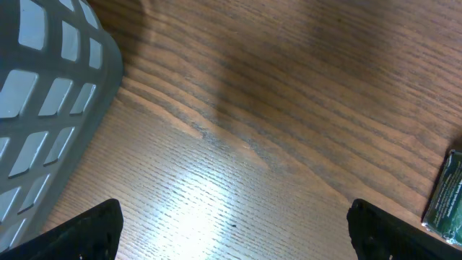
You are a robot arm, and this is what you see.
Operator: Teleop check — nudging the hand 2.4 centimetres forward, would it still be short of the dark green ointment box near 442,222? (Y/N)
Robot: Y
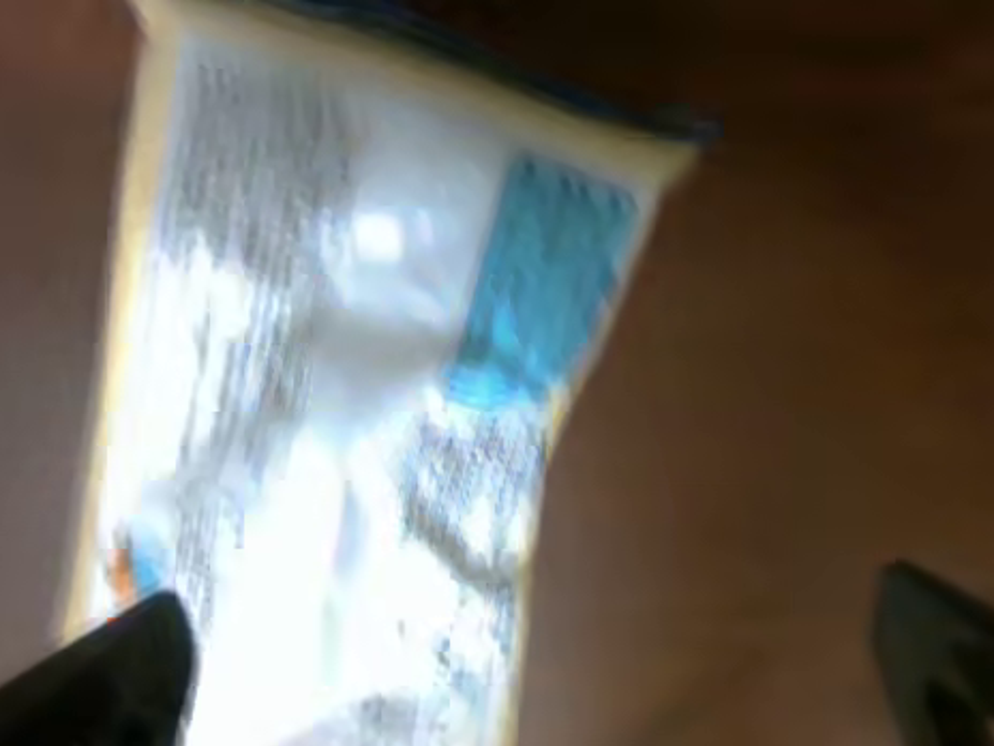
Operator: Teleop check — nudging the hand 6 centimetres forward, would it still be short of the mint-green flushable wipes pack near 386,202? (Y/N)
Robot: Y
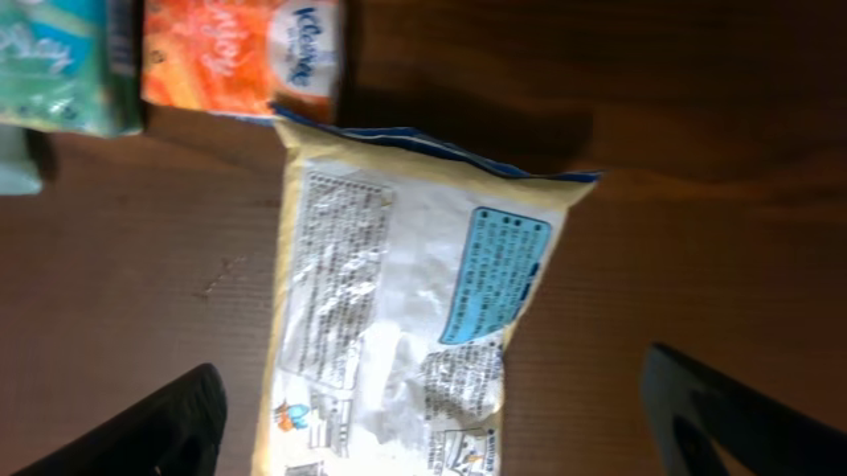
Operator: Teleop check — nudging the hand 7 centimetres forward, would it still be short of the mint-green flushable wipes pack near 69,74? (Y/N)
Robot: Y
